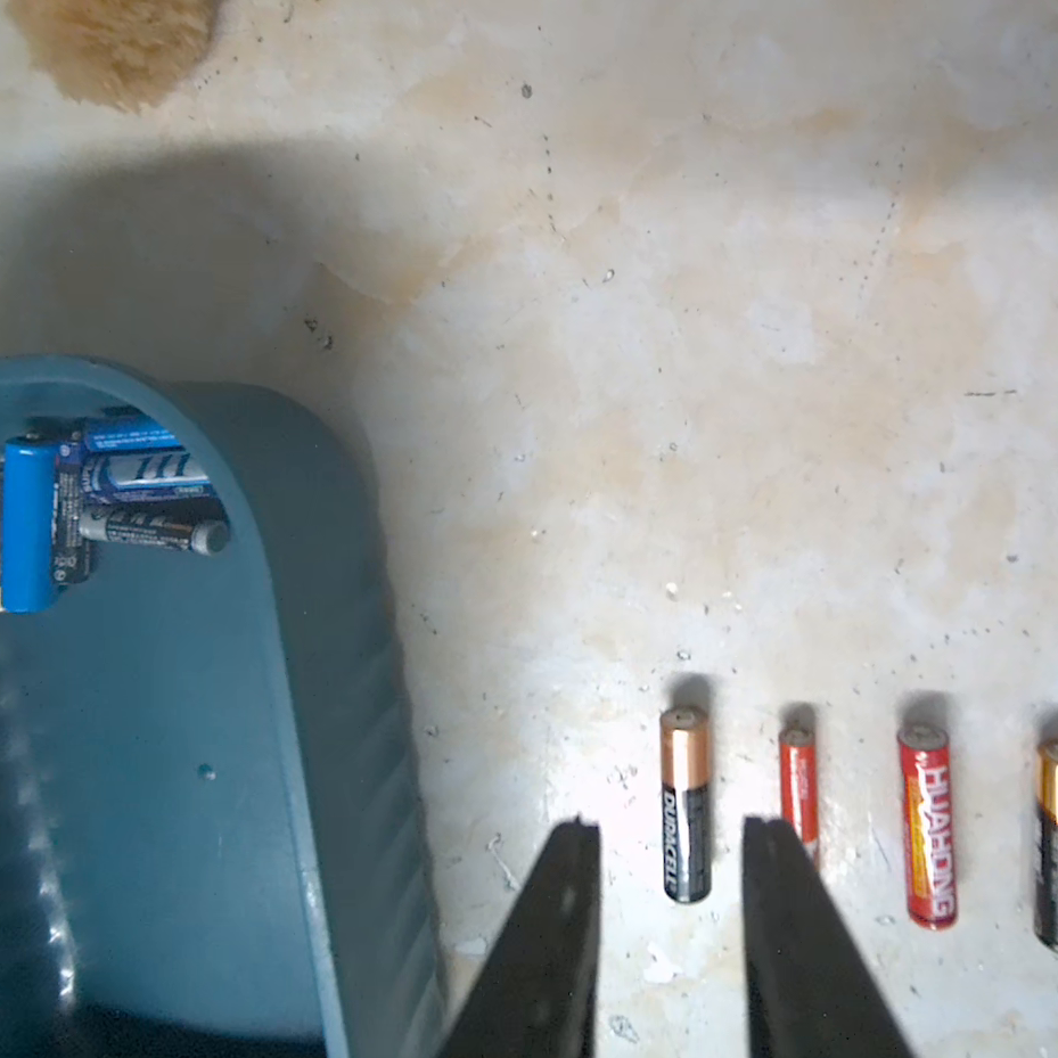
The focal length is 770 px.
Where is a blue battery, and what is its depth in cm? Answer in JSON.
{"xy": [33, 456], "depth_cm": 22.4}
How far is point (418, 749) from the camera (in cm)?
23.3
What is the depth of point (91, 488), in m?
0.222
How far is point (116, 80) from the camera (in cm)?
20.1
